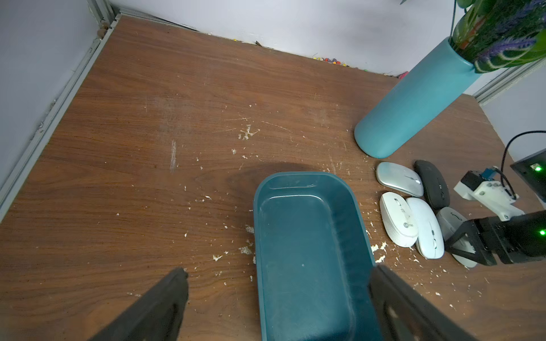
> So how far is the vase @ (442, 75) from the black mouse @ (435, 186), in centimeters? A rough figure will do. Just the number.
24
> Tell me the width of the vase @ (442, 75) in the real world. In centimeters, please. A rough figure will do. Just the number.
8
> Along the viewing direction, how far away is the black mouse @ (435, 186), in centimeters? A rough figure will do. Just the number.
41
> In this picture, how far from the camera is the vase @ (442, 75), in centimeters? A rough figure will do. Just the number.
28
